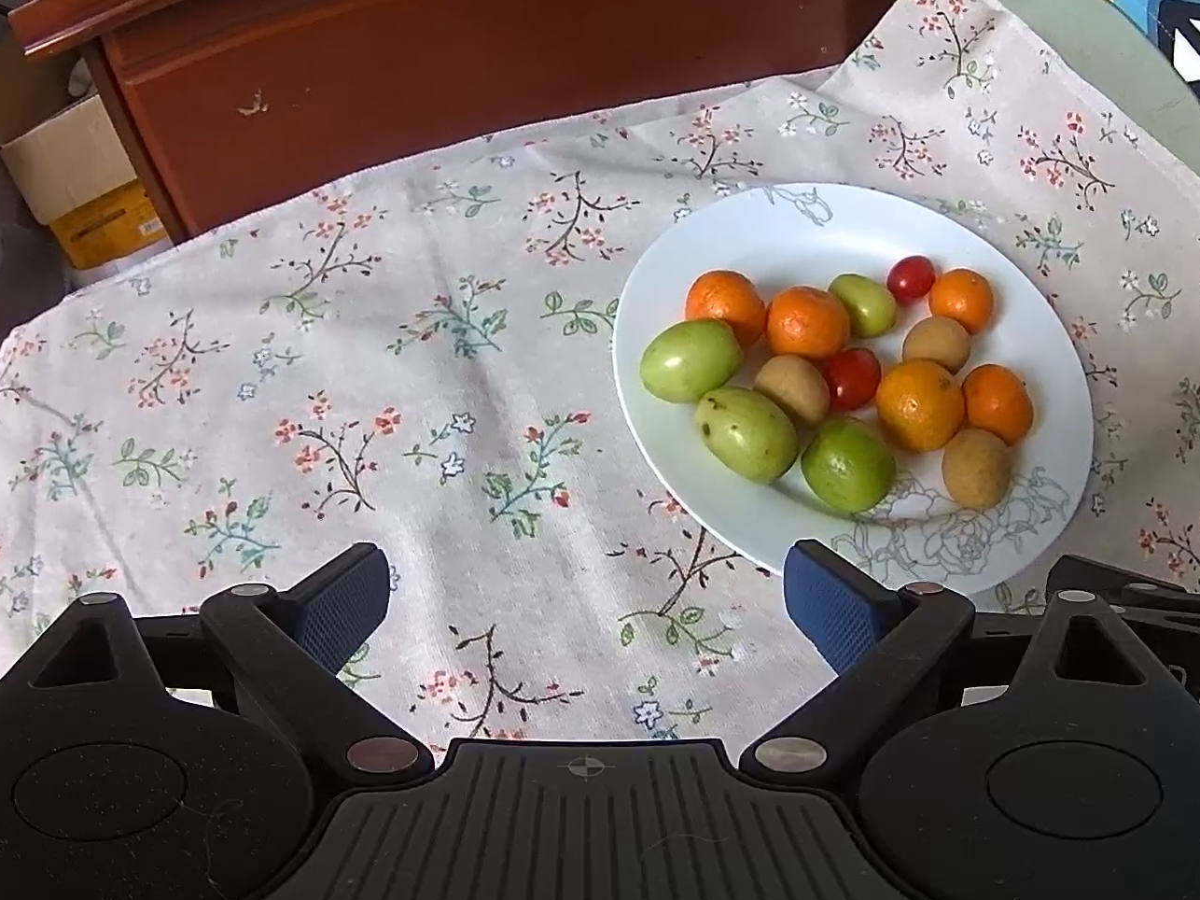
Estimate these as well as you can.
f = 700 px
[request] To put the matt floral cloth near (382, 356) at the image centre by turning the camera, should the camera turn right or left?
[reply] Left.
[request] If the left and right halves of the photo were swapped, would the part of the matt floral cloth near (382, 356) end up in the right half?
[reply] Yes.
